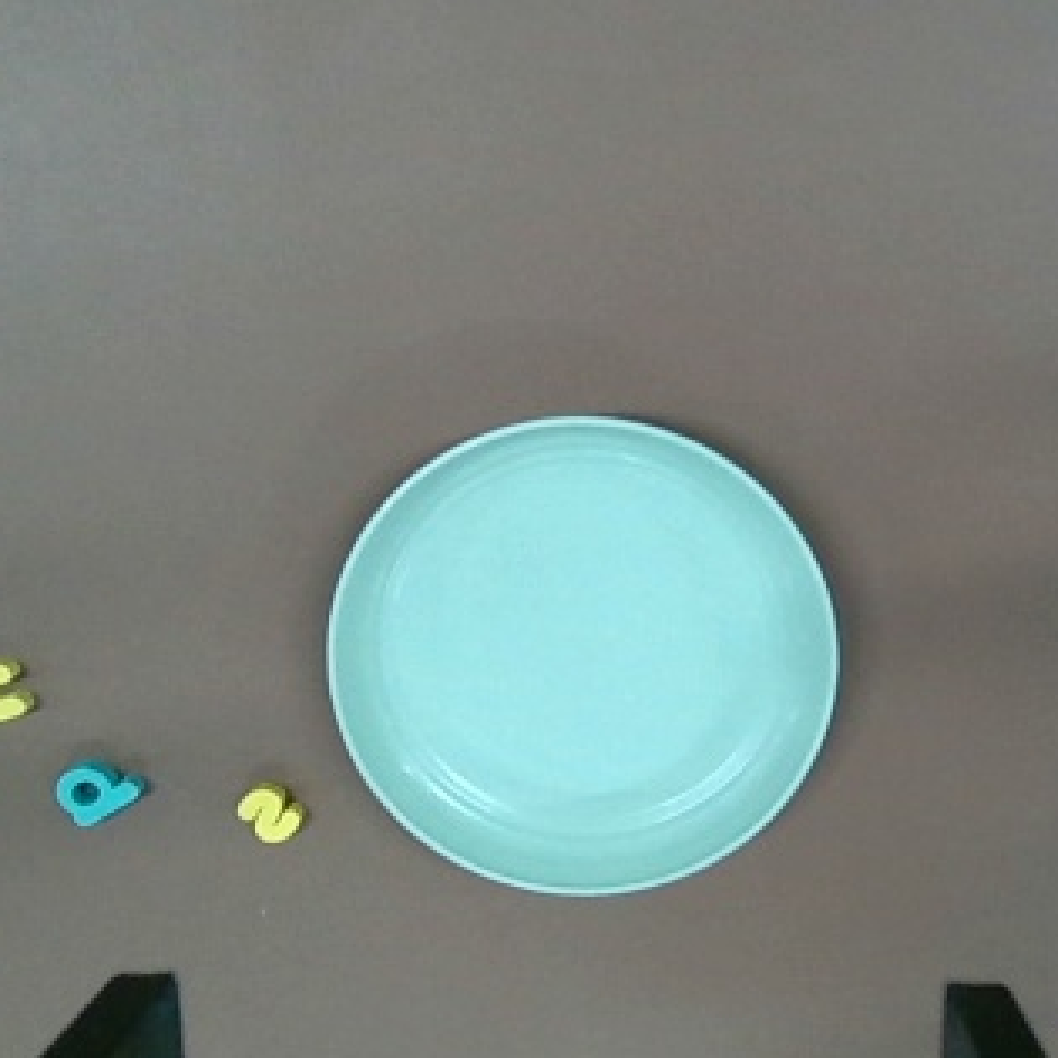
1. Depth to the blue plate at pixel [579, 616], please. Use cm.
52 cm.
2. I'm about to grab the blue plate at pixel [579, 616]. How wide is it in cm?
20 cm.
